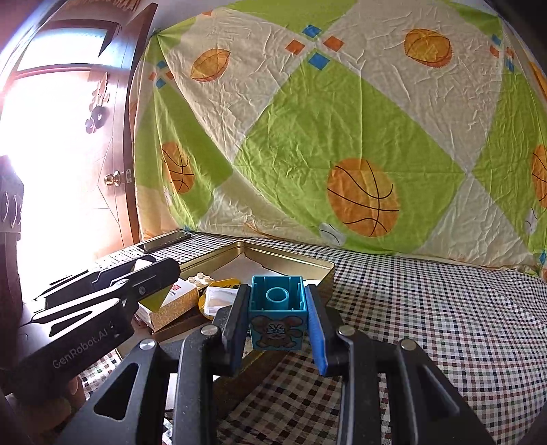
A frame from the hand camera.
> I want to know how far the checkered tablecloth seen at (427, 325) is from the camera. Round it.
Around 21 cm.
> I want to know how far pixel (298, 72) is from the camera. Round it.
Around 36 cm.
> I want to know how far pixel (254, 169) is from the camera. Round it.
Around 48 cm.
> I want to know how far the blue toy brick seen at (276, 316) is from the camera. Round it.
Around 10 cm.
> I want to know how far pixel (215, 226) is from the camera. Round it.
Around 58 cm.
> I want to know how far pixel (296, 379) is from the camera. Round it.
Around 17 cm.
